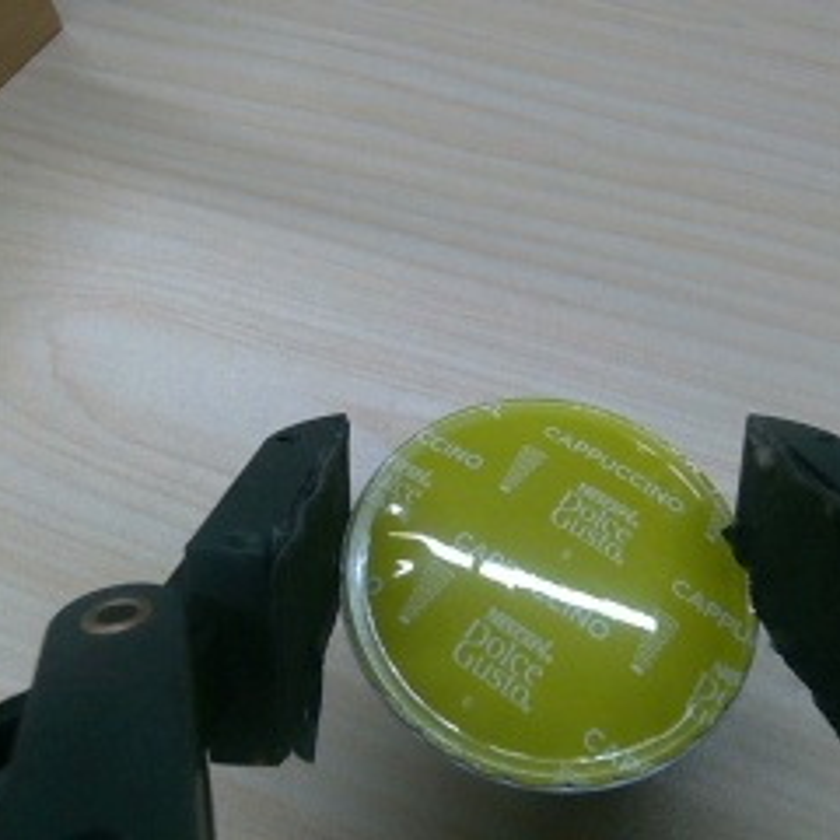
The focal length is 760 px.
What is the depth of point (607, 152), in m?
0.199
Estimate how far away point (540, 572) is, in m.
0.084
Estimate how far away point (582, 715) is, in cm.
7.7
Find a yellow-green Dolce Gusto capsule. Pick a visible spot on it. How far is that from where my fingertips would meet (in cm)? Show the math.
Where the fingertips would meet: pixel (538, 463), depth: about 11.2 cm
Yellow-green Dolce Gusto capsule: pixel (554, 624), depth: about 8.1 cm
Forward = object depth - fingertip depth = 8.1 - 11.2 = -3.1 cm
Right of the fingertips: about -0.1 cm
Down from the fingertips: about 1.5 cm
Total distance = sqrt(forward^2 + right^2 + down^2) = sqrt((-3.1)^2 + (-0.1)^2 + 1.5^2) = 3.4 cm
